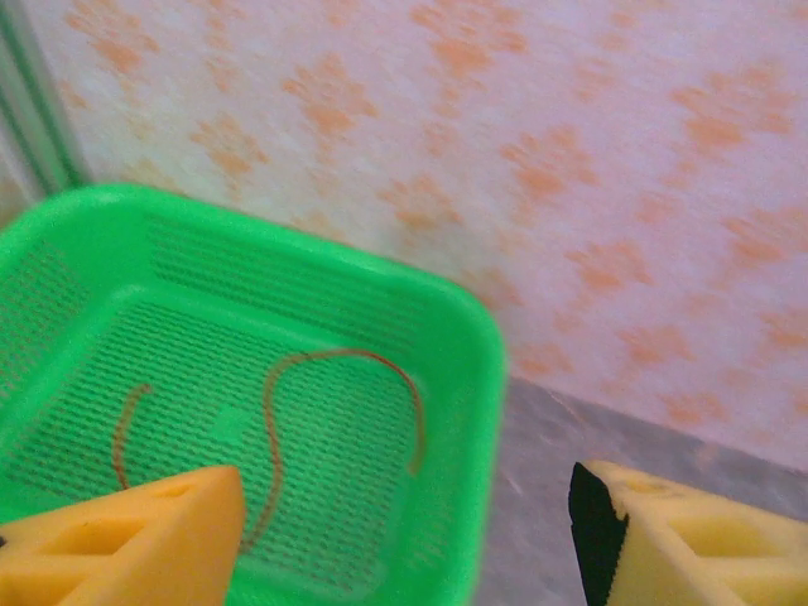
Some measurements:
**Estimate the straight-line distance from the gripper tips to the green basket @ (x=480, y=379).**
27.5 cm

